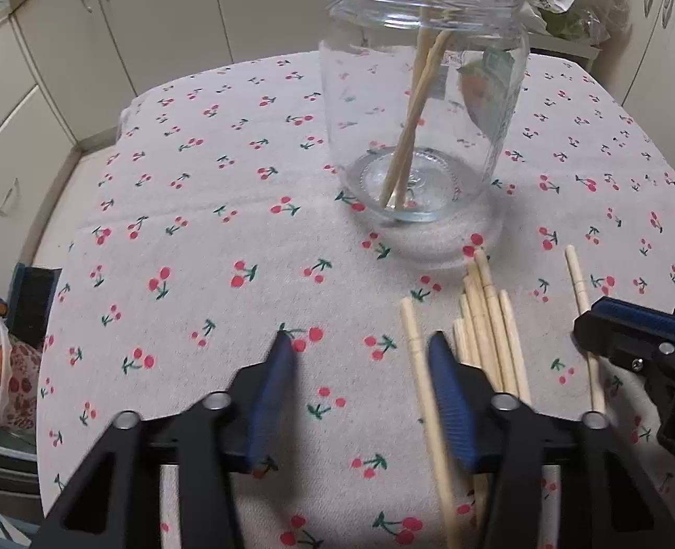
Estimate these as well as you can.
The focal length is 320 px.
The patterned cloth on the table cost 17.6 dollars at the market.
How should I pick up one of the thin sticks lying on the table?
Pinch it gently near its middle.
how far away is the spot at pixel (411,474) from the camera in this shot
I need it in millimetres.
around 99 mm
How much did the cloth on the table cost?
17.6 dollars
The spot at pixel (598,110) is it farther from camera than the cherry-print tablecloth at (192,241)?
yes
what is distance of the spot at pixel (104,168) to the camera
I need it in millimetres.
around 194 mm
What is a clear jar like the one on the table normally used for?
It is normally used for storing things such as food.
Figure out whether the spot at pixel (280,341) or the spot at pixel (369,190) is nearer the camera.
the spot at pixel (280,341)
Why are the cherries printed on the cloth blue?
They aren't blue; they're red.
